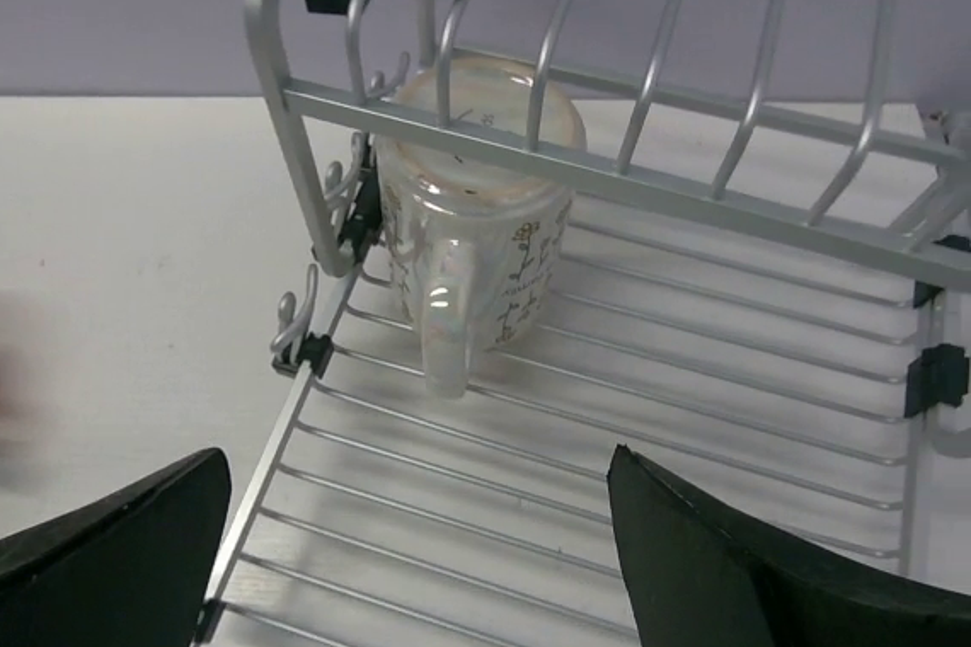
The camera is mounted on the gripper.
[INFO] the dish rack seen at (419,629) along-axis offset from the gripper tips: 4.5 cm
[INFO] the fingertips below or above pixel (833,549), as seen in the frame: above
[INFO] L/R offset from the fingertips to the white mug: 1.7 cm right
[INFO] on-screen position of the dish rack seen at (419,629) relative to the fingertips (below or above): below
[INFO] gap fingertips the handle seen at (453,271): 13.8 cm
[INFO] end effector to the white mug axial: 13.6 cm
